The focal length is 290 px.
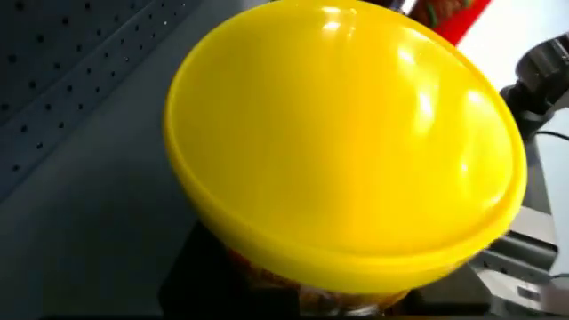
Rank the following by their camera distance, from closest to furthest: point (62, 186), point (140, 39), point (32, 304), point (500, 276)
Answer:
point (32, 304)
point (62, 186)
point (140, 39)
point (500, 276)

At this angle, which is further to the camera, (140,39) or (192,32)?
(192,32)

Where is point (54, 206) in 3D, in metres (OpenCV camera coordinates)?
(-0.188, 0.034, 0.238)

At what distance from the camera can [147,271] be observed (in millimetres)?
227

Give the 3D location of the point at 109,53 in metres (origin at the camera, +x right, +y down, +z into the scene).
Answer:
(-0.174, -0.112, 0.291)

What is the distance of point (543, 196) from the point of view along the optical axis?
0.450 meters

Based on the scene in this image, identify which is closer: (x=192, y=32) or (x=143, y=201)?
(x=143, y=201)

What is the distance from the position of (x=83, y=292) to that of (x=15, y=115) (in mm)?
143

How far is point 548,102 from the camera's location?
0.426 meters

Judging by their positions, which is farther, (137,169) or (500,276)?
(500,276)

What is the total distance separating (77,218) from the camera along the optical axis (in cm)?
23.7

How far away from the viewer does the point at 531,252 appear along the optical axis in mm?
395

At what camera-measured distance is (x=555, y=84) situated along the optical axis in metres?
0.406

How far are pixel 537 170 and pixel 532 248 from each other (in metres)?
0.155

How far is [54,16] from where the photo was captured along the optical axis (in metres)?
0.225

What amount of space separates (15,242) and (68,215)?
0.037 meters

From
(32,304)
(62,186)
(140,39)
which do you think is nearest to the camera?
(32,304)

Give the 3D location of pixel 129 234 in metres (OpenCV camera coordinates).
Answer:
(-0.126, 0.056, 0.238)

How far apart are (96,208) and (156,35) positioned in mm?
223

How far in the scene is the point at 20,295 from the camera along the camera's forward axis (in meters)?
0.205

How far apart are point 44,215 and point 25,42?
0.431 feet

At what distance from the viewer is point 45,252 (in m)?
0.221

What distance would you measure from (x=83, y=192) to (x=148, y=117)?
0.095 metres
